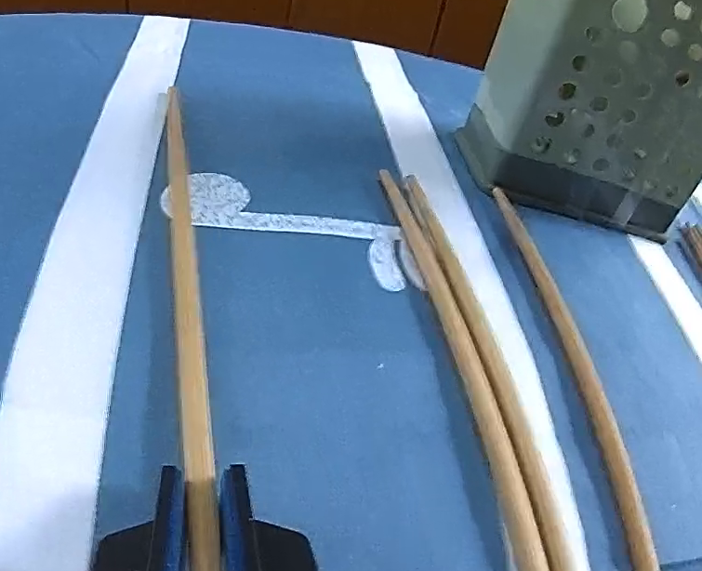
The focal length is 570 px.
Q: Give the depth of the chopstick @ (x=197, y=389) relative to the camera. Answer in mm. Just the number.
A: 136
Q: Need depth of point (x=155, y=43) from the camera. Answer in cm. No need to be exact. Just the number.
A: 29
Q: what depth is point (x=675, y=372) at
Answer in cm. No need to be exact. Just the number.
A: 21
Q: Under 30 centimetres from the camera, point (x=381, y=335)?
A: Yes.
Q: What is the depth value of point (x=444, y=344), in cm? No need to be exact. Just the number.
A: 18
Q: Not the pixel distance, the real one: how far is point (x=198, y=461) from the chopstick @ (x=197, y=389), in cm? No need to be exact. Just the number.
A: 2
